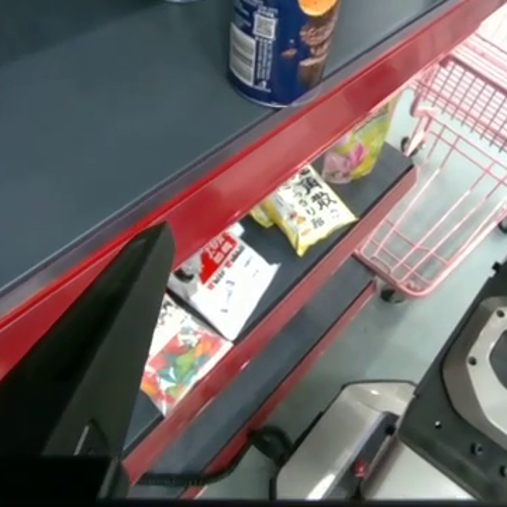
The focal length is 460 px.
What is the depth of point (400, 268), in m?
1.343
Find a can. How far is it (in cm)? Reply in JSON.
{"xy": [282, 28], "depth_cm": 26.8}
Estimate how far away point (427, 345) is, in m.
1.337
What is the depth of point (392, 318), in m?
1.344
